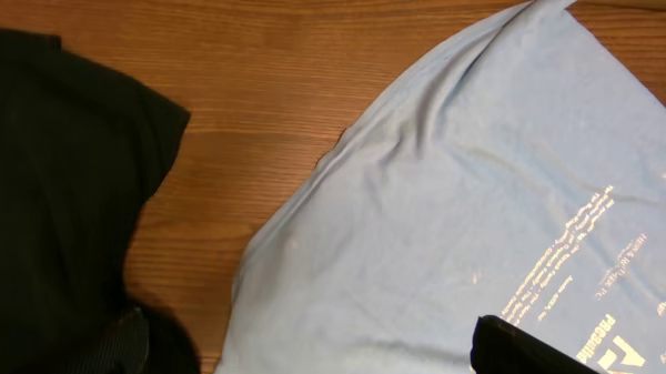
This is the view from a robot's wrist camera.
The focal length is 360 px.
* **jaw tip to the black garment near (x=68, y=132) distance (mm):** 332
